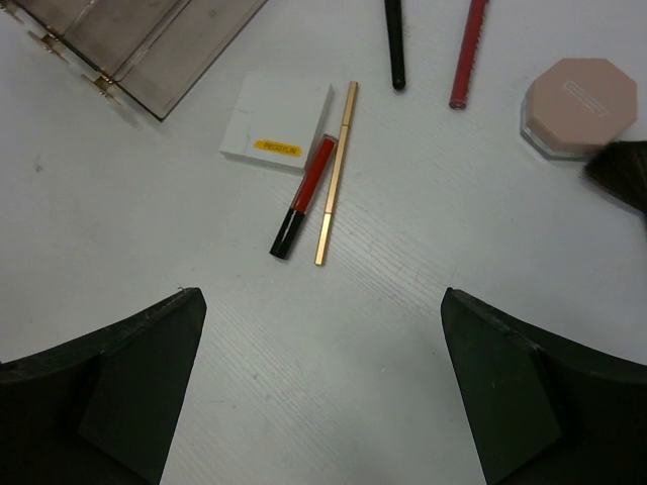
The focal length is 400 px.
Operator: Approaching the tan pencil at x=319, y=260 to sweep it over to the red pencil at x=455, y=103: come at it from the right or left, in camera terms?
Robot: Left
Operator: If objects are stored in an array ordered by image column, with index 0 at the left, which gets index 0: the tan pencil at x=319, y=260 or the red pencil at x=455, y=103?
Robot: The tan pencil
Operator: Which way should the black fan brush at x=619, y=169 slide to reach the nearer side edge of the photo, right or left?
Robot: Right
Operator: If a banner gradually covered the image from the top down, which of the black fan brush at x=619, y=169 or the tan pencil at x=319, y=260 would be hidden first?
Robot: The black fan brush
